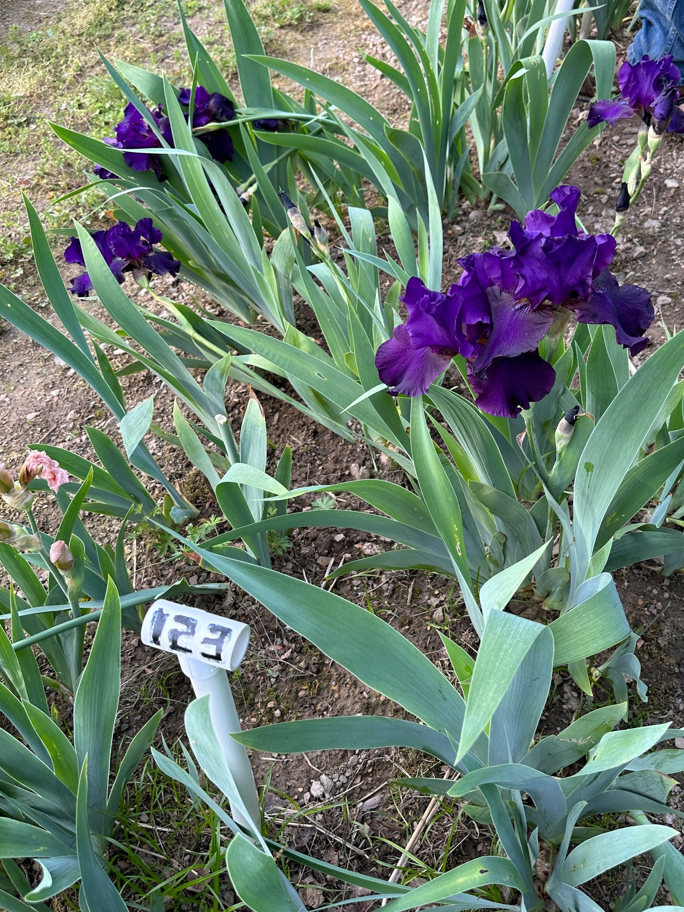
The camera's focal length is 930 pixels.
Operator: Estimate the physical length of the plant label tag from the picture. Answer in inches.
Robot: 2.6 in
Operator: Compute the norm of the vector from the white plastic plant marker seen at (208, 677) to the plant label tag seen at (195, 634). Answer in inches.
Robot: 2.0 in
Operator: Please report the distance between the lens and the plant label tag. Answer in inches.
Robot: 22.8 in
